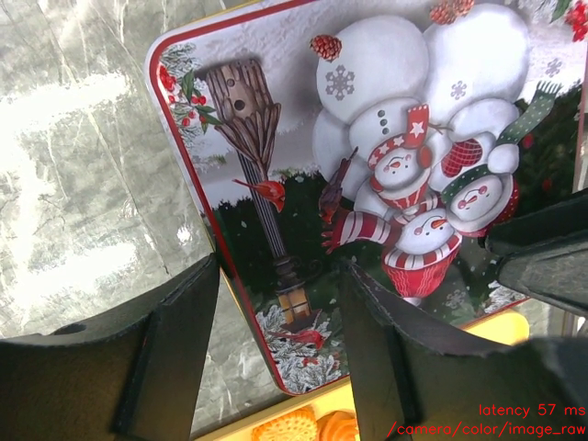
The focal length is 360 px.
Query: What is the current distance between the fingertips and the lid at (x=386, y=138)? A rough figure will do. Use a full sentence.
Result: Measured from the fingertips, the lid at (x=386, y=138) is 7 cm away.
